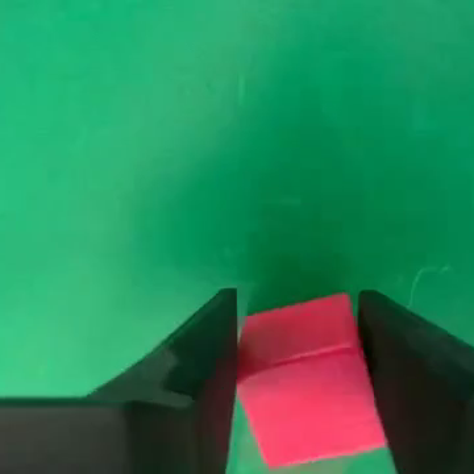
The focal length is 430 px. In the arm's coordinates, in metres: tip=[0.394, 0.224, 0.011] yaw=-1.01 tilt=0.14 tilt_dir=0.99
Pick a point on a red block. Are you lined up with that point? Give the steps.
Red block: at (300, 379)
Going straight down, the gripper lands at: (301, 315)
Error right in the image ≈ 0.000 m
Error up in the image ≈ -0.008 m
Image right, in the arm's axes = (cos(yaw), sin(yaw)) = (cos(-1.01), sin(-1.01)) = (0.532, -0.847)
Image up, in the arm's axes = (-sin(yaw), cos(yaw)) = (0.847, 0.532)
Move = error right × image right + error up × image up = 0.000 × (0.532, -0.847) + (-0.008) × (0.847, 0.532) = (-0.007, -0.004) m
Goal = tip + move = (0.394, 0.224) + (-0.007, -0.004) = (0.387, 0.220) m
Distance to move = √((-0.007)² + (-0.004)²) = 0.008 m
Lined up (within 0.02 m)? 0.008 < 0.02, so yes
